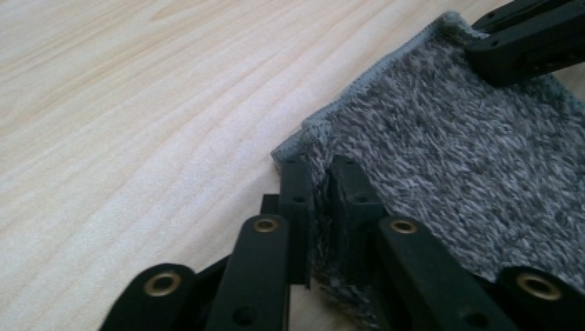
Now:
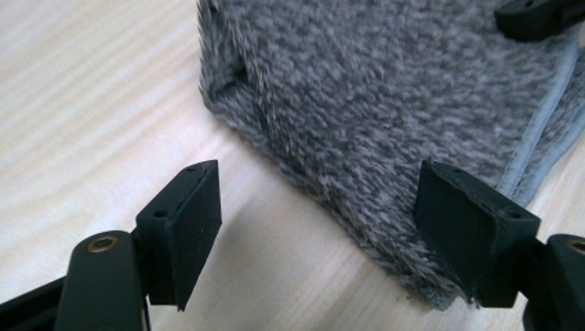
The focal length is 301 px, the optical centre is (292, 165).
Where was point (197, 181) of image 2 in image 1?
on the gripper
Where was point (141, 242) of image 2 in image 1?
on the gripper
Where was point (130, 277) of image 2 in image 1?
on the gripper
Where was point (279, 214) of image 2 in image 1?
out of view
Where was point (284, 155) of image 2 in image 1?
moved
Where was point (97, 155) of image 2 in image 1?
out of view
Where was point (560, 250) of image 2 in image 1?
on the gripper
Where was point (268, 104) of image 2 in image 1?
moved
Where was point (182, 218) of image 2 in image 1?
on the gripper
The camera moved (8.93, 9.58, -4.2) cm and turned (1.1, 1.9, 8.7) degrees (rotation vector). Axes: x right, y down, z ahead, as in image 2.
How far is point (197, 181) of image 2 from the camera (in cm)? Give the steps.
Same point in image 1: it moves with the camera, so can't triangulate
Depth by eye ~ 7.8 cm
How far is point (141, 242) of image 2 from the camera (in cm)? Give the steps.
Same point in image 1: it moves with the camera, so can't triangulate
Depth by eye ~ 6.4 cm
